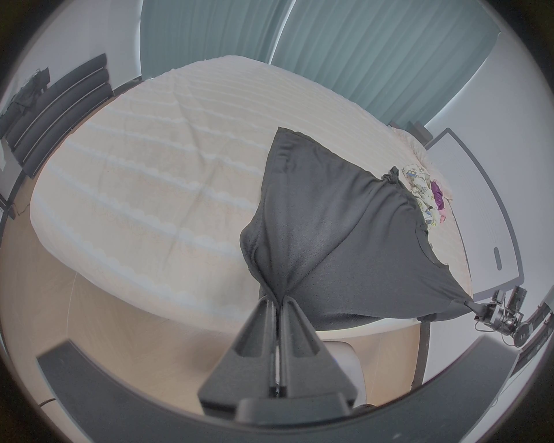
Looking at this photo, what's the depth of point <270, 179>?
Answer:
10 inches
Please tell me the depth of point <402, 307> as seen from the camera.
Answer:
8 inches
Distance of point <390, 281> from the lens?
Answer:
9 inches
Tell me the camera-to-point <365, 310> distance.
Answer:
8 inches
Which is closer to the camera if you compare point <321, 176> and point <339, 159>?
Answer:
point <321, 176>
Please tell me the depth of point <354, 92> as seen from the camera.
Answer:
42 inches
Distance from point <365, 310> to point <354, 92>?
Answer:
69 inches
